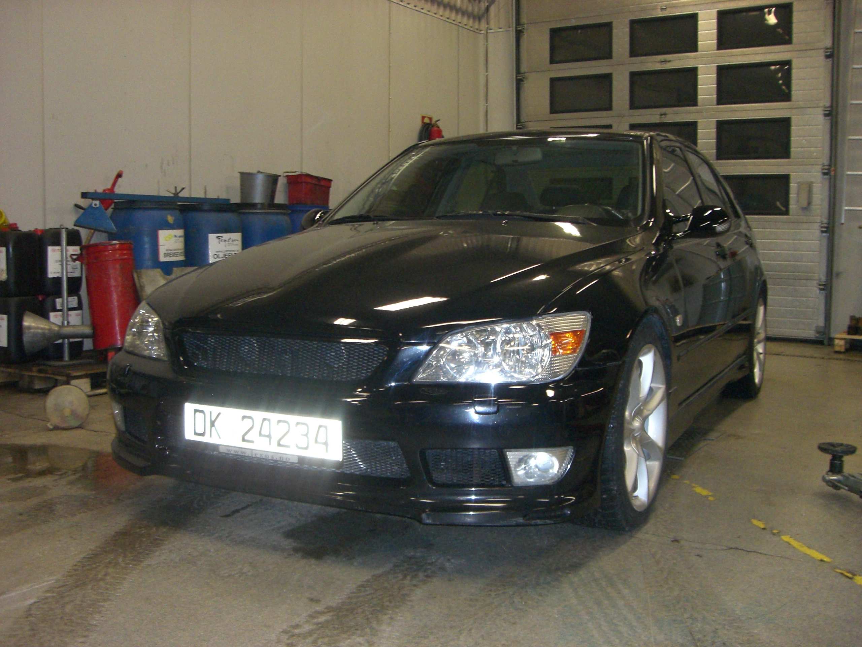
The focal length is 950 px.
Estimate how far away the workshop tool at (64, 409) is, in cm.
423.2
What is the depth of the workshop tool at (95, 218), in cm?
510.0
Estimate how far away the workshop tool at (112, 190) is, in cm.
581.2
